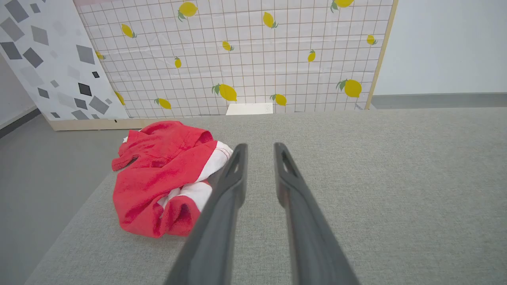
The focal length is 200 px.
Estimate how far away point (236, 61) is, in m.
0.881
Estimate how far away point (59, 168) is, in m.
0.951
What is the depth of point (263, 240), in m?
0.226
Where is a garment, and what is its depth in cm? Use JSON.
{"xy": [162, 188], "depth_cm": 23.4}
